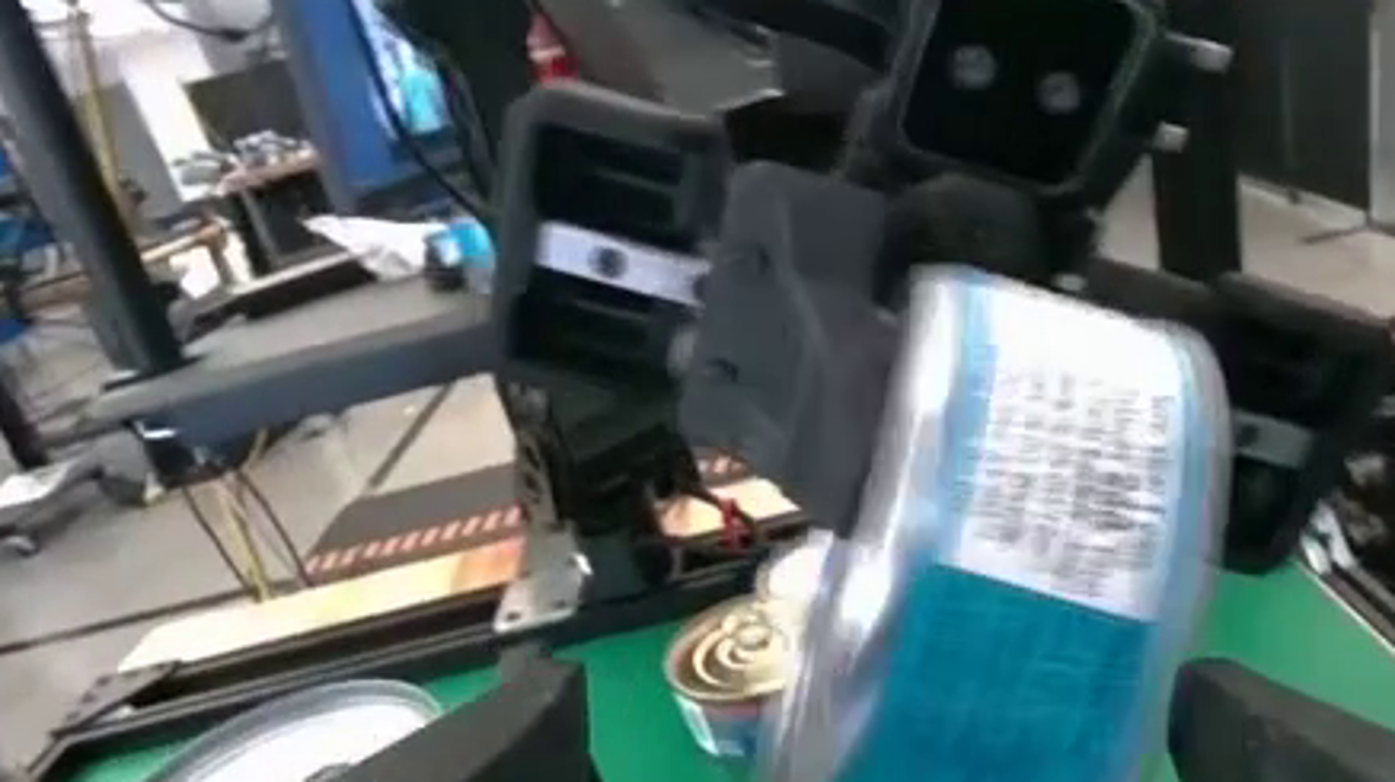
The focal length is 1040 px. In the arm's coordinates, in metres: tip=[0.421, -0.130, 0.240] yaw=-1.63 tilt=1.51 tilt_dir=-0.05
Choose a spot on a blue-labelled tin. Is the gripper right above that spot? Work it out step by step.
Blue-labelled tin: pixel (962, 738)
Spot straight below the gripper: (887, 700)
Error right in the image ≈ 0.007 m
Error up in the image ≈ -0.004 m
Image right, in the arm's axes = (cos(yaw), sin(yaw)) = (cos(-1.63), sin(-1.63)) = (-0.059, -0.998)
Image up, in the arm's axes = (-sin(yaw), cos(yaw)) = (0.998, -0.059)
Move = error right × image right + error up × image up = 0.007 × (-0.059, -0.998) + (-0.004) × (0.998, -0.059) = (-0.004, -0.007) m
New position = tip + move = (0.421, -0.130) + (-0.004, -0.007) = (0.417, -0.137) m
Distance to move = √((-0.004)² + (-0.007)²) = 0.008 m
Lined up (within 0.02 m)? 0.008 < 0.02, so yes
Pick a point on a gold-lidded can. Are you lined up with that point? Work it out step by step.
Gold-lidded can: pixel (735, 649)
Spot straight below the gripper: (887, 700)
Error right in the image ≈ -0.078 m
Error up in the image ≈ 0.347 m
Image right, in the arm's axes = (cos(yaw), sin(yaw)) = (cos(-1.63), sin(-1.63)) = (-0.059, -0.998)
Image up, in the arm's axes = (-sin(yaw), cos(yaw)) = (0.998, -0.059)
Move = error right × image right + error up × image up = -0.078 × (-0.059, -0.998) + 0.347 × (0.998, -0.059) = (0.351, 0.057) m
New position = tip + move = (0.421, -0.130) + (0.351, 0.057) = (0.772, -0.073) m
Distance to move = √(0.351² + 0.057²) = 0.356 m
Lined up (within 0.02 m)? 0.356 ≥ 0.02, so no
